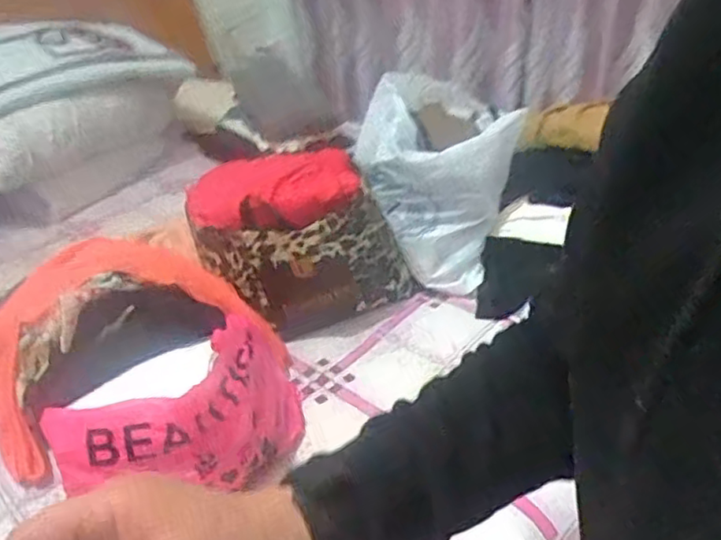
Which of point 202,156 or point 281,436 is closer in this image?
point 281,436

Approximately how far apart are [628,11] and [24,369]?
221.4 cm

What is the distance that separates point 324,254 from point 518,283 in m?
0.415

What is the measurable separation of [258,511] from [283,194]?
2.808 feet

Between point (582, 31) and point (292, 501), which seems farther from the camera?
point (582, 31)

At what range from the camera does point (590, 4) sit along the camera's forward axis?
225.4cm

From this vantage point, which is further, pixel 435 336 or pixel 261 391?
pixel 435 336

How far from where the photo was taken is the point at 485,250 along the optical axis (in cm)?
130.9

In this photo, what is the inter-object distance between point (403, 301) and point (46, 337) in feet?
2.235

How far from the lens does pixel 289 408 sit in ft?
3.219

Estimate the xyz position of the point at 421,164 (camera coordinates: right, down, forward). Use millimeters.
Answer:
(115, -198, 1190)

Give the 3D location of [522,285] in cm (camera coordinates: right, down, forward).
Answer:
(31.7, 3.0, 124.7)

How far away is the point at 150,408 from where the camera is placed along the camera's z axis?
2.405 feet

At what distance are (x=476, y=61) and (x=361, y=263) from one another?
1.911 m

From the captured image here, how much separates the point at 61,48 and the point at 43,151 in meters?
0.282

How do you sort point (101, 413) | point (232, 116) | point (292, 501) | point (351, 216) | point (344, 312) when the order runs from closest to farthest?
point (292, 501) → point (101, 413) → point (351, 216) → point (344, 312) → point (232, 116)

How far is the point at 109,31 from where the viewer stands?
1913 millimetres

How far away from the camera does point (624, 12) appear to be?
2239 millimetres

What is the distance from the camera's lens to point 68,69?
1.642 meters

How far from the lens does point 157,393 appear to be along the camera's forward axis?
876 millimetres

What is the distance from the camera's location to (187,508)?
0.873 ft

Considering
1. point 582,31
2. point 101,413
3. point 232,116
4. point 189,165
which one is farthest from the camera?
point 232,116

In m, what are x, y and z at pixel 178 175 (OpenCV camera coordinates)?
(-0.599, -0.312, 2.038)
